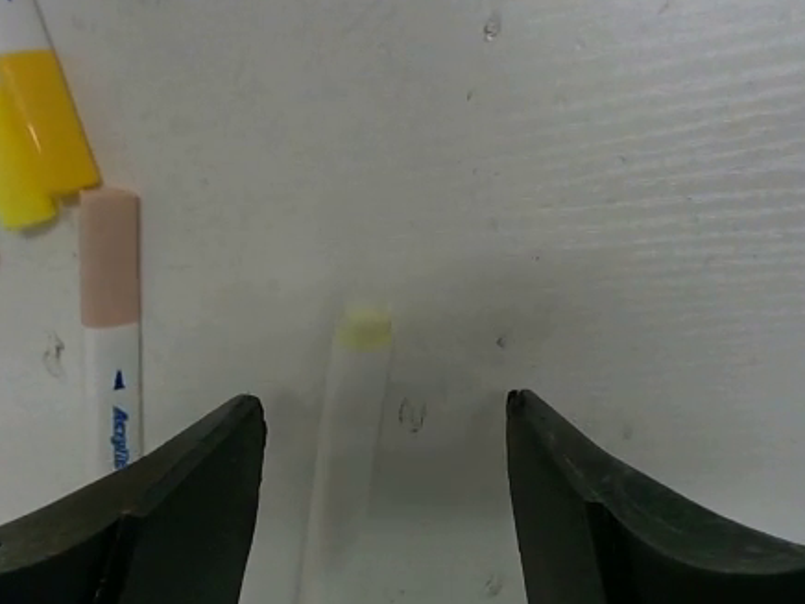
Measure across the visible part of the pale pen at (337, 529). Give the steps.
Actual size ~ 1.3 cm
Endpoints: (308, 525), (359, 533)
Apparent size = sqrt((359 - 308)**2 + (533 - 525)**2) = 52 px
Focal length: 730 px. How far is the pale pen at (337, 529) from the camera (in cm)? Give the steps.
Distance = focal length * actual size / apparent size = 730 * 1.3 / 52 = 18.2 cm
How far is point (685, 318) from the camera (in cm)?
14.9
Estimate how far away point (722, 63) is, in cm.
13.6
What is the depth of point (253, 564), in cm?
18.1
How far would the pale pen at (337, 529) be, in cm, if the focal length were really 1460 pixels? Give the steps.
Distance = focal length * actual size / apparent size = 1460 * 1.3 / 52 = 36.5 cm
